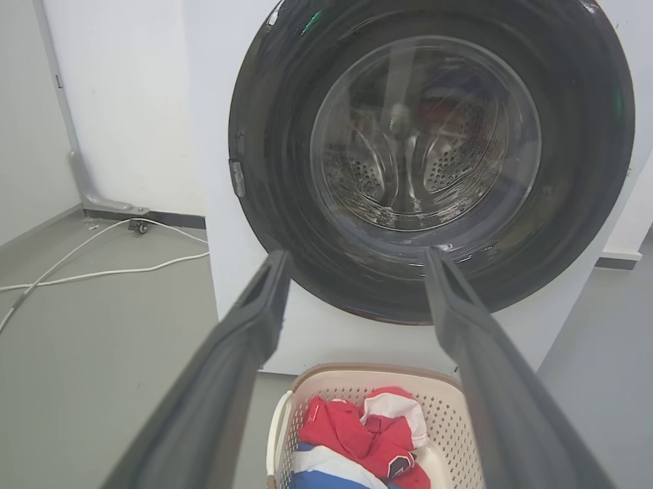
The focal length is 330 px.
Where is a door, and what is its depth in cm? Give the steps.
Location: (266, 169)
Opposite edges: (228, 162), (627, 162)
Size in the image = 627 - 228 = 399 px
Actual size ~ 48.8 cm
Distance from the camera = focal length * actual size / size in the image = 330 * 48.8 / 399 = 40.4 cm
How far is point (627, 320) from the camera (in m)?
0.964
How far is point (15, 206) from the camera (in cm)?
85.9
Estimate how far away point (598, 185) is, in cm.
41.0
